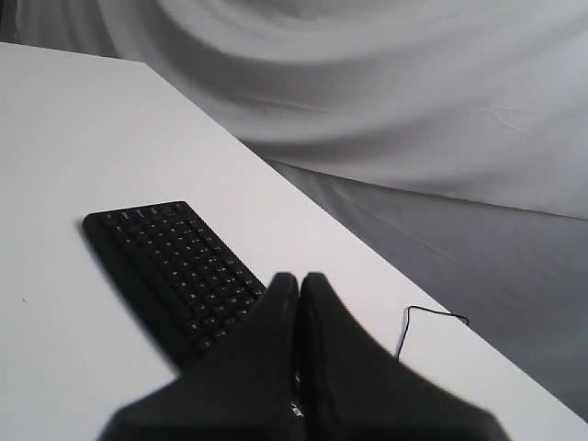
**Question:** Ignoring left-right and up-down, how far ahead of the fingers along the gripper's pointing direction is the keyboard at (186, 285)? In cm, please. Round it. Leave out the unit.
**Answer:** 33

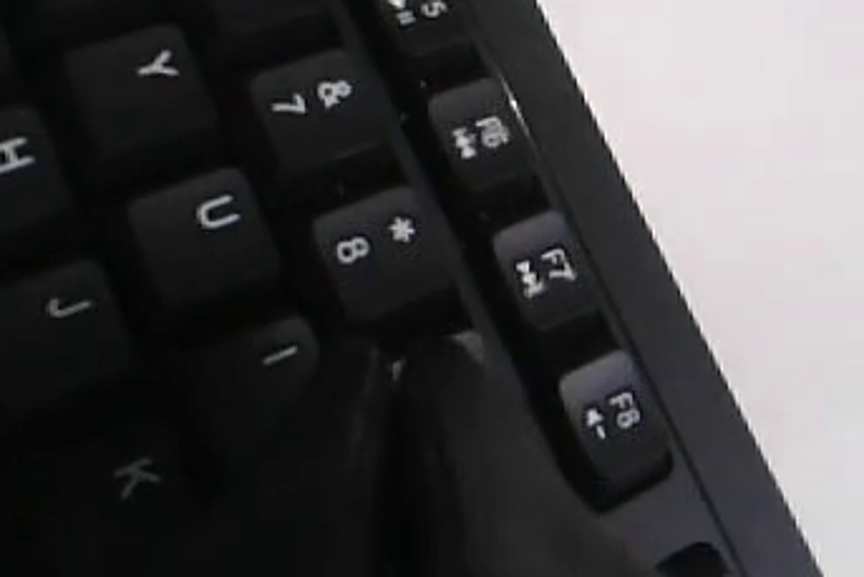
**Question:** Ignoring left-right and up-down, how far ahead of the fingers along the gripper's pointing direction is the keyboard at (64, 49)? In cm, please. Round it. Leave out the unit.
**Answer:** 4

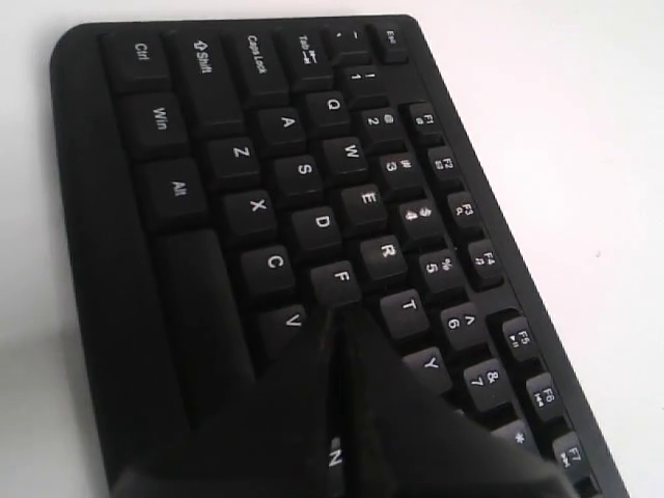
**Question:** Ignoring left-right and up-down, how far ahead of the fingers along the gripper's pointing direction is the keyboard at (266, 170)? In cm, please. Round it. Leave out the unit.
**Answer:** 6

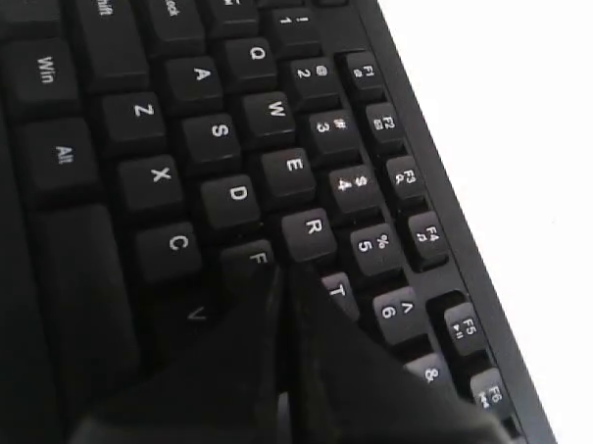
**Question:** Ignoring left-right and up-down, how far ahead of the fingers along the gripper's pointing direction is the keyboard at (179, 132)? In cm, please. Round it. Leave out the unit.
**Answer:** 3

